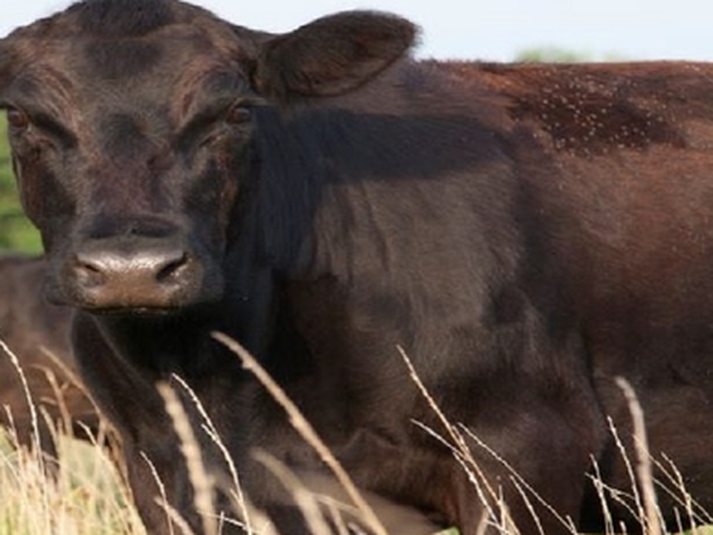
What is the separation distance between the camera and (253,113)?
19.1ft

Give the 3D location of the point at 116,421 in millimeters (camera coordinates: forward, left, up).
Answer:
(6065, 667, -429)

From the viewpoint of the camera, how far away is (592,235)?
6.17m

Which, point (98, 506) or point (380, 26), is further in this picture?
point (98, 506)

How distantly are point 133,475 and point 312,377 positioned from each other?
2.08 feet

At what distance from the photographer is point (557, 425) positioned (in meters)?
5.83

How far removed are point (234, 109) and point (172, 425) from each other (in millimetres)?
861

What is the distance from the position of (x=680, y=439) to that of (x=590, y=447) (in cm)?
55

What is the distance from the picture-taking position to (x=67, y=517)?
8161 millimetres

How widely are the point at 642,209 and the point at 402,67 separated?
82 centimetres

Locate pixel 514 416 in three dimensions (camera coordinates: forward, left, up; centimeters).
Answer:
(576, -42, -39)

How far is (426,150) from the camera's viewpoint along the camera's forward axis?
6.11 metres

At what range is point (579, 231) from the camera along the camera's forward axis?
615cm

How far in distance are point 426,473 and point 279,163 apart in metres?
0.93

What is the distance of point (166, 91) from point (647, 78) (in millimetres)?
1897

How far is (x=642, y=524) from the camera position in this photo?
654 centimetres

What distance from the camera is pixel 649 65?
23.2 feet

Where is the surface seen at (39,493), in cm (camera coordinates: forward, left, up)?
(851, 124, -88)

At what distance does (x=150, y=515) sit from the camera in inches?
237
